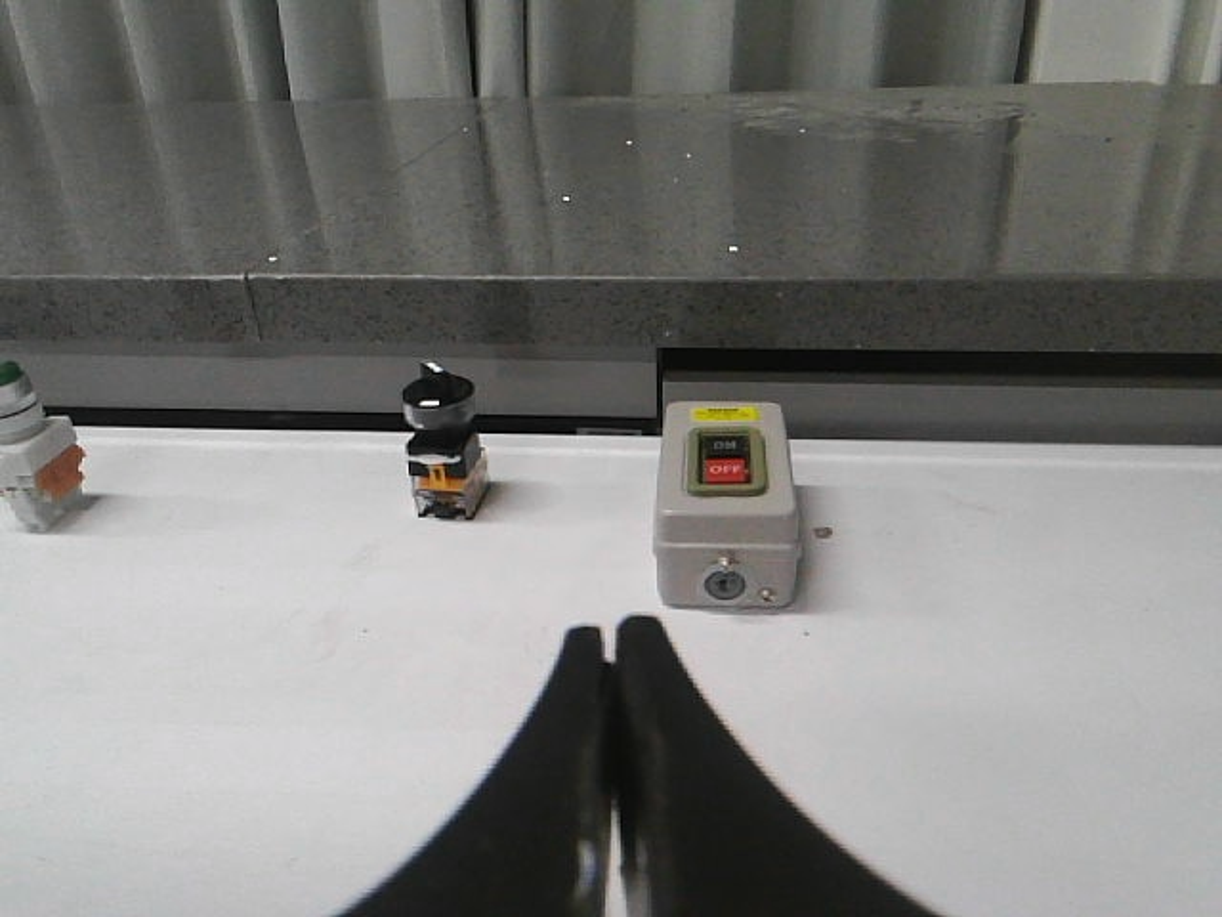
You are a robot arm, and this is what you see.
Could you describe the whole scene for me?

A few electrical controls stand on a white surface, including a push-button box and a black knob-style switch, with another switch partly cut off at the left. Behind them is a shiny dark grey speckled slab, with pale curtains further back. Dark gripper fingers reach in from the bottom of the view.

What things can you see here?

On/off switch box, two panel switches, gripper, curtain, stone slab

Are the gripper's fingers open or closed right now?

Closed, or very nearly so

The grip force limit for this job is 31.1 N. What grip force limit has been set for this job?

The grip force limit is 31.1 N.

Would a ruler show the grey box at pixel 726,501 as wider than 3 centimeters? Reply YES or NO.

YES.

